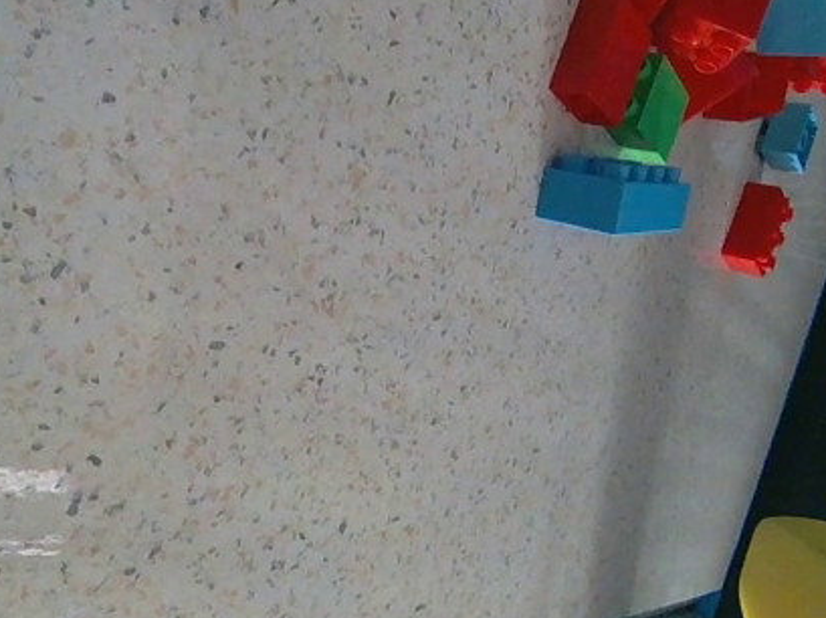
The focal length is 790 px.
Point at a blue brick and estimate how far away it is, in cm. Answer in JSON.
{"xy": [612, 192], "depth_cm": 26.9}
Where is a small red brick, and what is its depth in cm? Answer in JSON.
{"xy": [754, 227], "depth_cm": 45.9}
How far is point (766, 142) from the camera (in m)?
0.459
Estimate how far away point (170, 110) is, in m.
0.165
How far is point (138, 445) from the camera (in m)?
0.180
